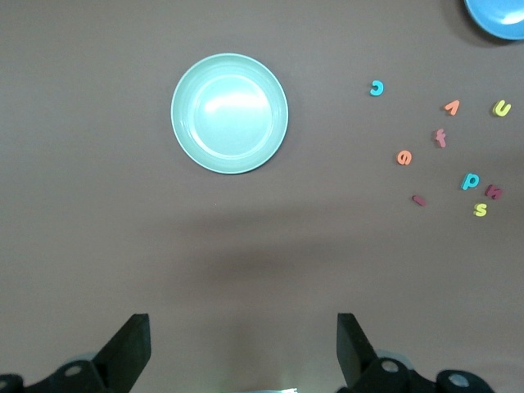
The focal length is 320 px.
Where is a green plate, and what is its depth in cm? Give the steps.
Pixel: (230, 113)
Endpoints: (230, 53), (230, 174)
Apparent span = 174 - 53 = 121 px
Physical span ≈ 20.0 cm
Depth = focal length × physical span / apparent span = 320 × 20.0 / 121 = 52.9 cm
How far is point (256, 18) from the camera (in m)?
0.53
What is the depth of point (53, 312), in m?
0.62
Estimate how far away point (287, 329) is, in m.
0.64
